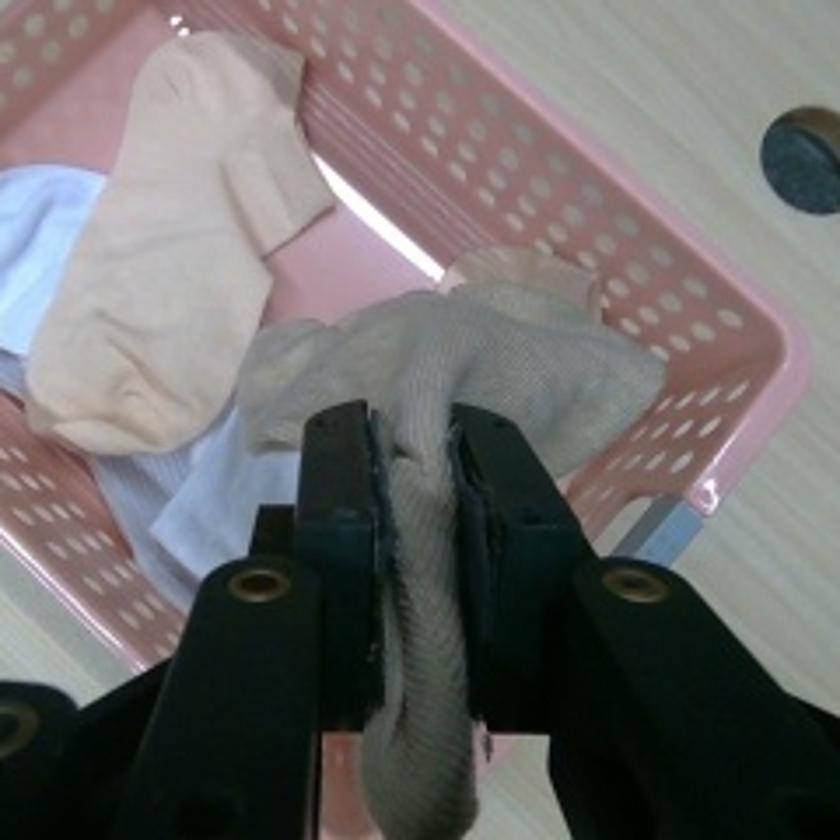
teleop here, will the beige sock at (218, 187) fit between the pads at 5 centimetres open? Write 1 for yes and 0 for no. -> 0
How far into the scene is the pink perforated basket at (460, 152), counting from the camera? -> 28.8 centimetres or so.
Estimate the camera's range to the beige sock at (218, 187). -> It's roughly 30.7 centimetres from the lens.
